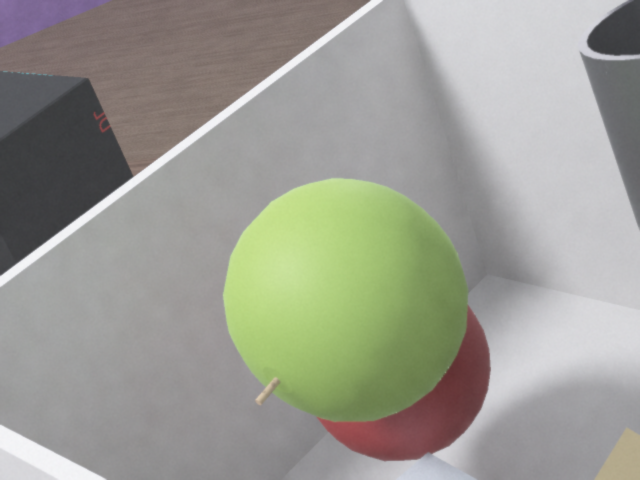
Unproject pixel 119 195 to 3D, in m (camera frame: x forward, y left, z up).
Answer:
(0.498, 0.079, 0.017)

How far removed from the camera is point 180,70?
10.730 ft

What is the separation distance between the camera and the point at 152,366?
0.522 metres

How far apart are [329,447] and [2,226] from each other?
185 mm

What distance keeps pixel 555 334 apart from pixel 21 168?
0.864ft

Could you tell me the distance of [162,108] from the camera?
10.167 ft

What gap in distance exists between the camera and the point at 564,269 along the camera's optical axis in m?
0.627

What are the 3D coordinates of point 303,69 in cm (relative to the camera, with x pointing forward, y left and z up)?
(55.4, 0.7, 7.4)

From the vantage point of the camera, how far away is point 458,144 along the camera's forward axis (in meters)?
0.625

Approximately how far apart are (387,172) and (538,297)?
0.106m

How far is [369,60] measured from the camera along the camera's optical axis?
22.90 inches

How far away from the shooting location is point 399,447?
1.563ft

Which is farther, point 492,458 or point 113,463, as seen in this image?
point 492,458

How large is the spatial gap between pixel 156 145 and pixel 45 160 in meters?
2.418

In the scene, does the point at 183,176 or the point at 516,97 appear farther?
the point at 516,97

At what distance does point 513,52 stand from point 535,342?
14.2cm

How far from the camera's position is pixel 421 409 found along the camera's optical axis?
18.38 inches

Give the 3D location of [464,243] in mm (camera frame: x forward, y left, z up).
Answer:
(653, -74, -2)

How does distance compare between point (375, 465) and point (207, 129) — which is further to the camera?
point (375, 465)

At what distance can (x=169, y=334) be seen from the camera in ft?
1.726

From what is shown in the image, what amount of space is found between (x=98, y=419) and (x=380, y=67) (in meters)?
0.207
